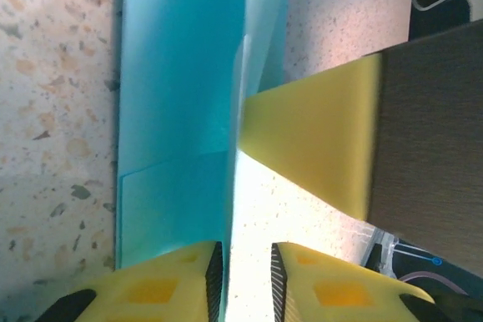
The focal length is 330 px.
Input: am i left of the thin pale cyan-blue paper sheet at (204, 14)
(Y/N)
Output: N
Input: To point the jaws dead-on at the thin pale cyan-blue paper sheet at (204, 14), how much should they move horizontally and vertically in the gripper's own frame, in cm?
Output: 1.4 centimeters left, 6.1 centimeters up.
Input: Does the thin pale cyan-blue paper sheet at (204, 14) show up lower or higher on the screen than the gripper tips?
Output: Higher.
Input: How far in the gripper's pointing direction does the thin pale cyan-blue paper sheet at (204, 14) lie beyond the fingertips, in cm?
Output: About 4.3 centimeters.
